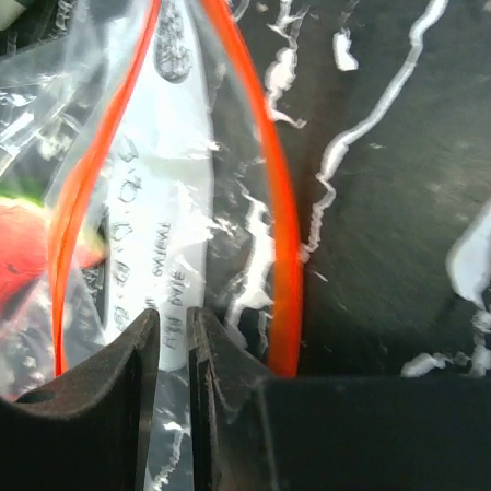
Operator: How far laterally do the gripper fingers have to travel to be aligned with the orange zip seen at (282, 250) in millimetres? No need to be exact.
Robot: Right: 34 millimetres.
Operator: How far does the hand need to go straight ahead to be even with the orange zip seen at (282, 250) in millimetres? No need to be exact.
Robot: Around 6 millimetres.
